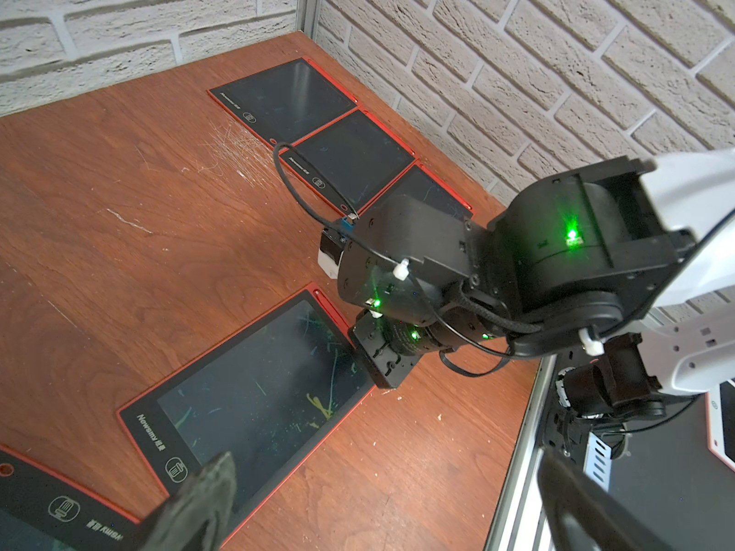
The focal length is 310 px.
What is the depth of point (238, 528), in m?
0.27
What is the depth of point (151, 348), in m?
0.30
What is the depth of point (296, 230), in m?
0.41
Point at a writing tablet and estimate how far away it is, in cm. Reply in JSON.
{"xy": [266, 393], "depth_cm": 31.9}
